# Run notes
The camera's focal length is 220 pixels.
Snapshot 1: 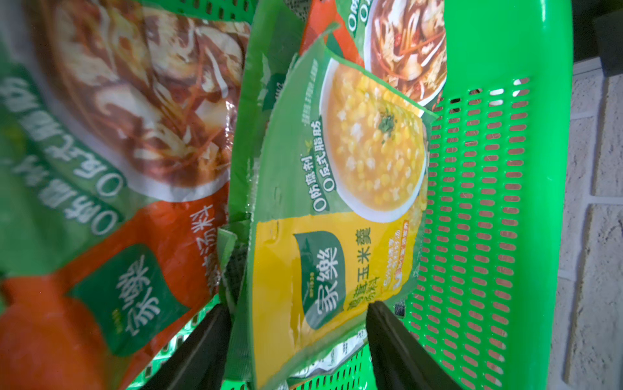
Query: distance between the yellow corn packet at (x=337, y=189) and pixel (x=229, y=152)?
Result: ~5.1 centimetres
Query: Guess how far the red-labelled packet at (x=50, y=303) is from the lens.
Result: ~5.5 centimetres
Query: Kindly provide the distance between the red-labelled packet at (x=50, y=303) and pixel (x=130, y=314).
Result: ~2.3 centimetres
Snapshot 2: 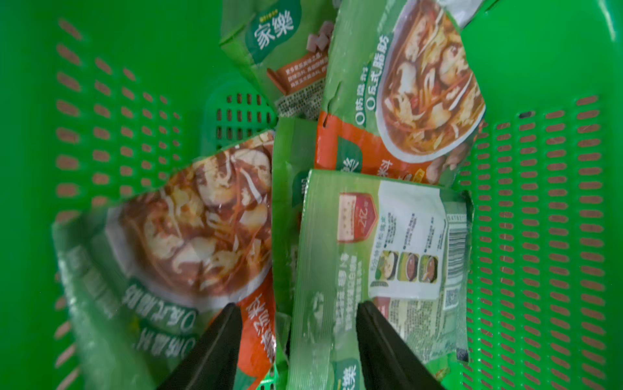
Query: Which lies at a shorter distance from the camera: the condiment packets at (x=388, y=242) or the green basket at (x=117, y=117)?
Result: the green basket
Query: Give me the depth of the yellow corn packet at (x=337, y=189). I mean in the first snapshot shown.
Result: ~9.5 centimetres
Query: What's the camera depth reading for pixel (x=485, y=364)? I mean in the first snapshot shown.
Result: ~15.2 centimetres
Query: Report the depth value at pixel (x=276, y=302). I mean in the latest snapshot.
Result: ~11.5 centimetres
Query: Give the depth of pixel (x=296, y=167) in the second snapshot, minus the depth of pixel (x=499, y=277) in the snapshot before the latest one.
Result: -3.1 centimetres
